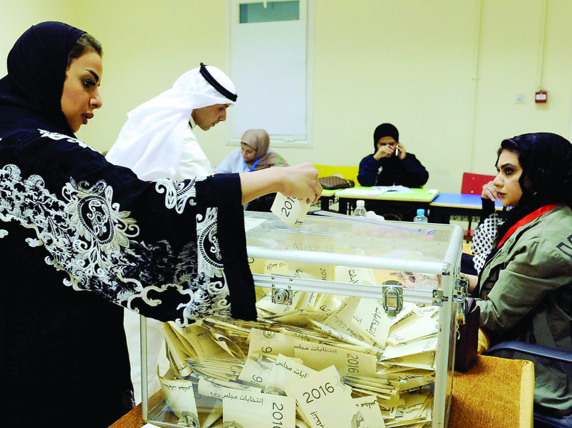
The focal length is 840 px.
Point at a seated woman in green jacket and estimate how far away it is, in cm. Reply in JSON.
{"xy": [544, 266], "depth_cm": 217.4}
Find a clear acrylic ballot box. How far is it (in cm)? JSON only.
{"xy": [325, 345], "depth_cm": 149.9}
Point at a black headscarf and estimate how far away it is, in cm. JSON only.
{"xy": [547, 178], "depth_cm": 245.3}
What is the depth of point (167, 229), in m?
1.458
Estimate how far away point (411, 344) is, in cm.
151.5
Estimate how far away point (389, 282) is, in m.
1.458
